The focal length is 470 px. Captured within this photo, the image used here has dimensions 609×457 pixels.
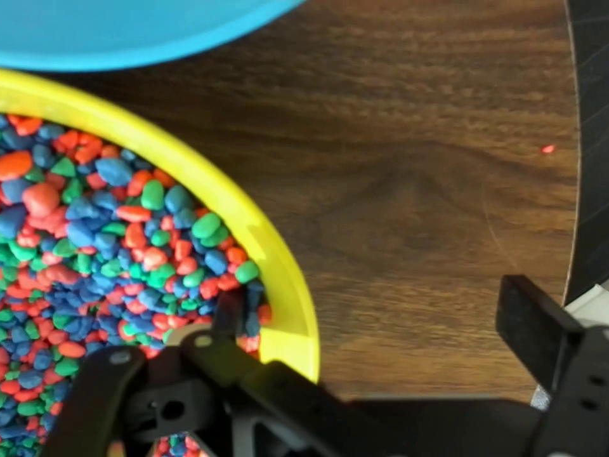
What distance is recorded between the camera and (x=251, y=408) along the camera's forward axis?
0.295ft

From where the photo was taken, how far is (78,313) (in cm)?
16.9

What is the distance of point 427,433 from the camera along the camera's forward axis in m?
0.087

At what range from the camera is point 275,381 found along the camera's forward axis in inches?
3.63

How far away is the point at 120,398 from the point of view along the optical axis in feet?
0.304

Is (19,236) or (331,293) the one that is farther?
(331,293)

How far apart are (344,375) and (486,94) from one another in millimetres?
146

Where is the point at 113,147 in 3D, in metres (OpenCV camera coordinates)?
(-0.060, -0.025, 0.145)

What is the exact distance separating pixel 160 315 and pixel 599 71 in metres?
1.537

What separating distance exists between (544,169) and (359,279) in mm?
94

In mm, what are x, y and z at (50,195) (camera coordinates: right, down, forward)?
(-77, -10, 139)

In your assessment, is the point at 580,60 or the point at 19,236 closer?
the point at 19,236

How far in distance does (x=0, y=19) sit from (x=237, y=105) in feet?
0.271

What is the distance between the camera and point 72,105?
0.122 m

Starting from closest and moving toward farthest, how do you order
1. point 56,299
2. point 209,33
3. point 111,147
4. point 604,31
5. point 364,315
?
point 209,33, point 111,147, point 56,299, point 364,315, point 604,31

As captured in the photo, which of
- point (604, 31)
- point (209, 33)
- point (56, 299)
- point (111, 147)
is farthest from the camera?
point (604, 31)

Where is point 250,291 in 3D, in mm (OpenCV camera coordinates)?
(-19, 22, 161)

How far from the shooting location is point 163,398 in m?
0.109

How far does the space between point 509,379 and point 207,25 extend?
0.256 m

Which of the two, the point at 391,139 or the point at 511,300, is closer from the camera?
the point at 511,300

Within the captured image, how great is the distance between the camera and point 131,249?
152 millimetres

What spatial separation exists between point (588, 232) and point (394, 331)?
166.3 centimetres

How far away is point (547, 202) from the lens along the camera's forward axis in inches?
8.57
